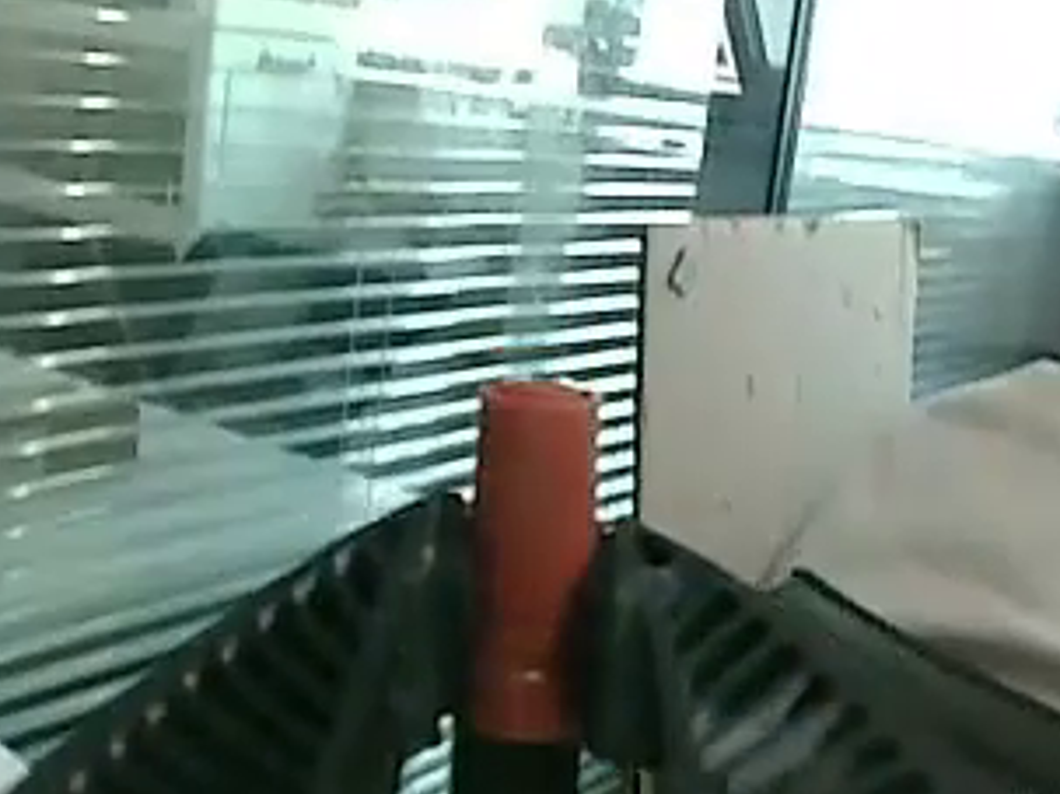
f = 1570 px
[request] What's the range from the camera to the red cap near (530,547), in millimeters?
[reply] 130 millimeters.
